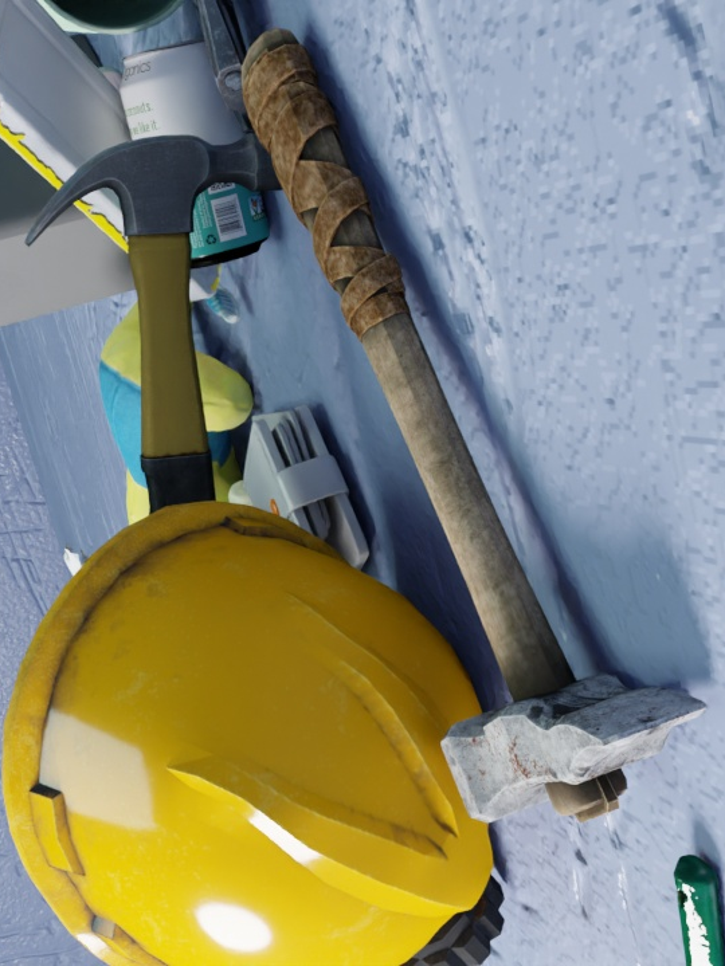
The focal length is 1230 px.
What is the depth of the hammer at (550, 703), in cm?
44.8
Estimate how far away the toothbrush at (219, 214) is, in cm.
73.9
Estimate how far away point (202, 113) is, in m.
0.568
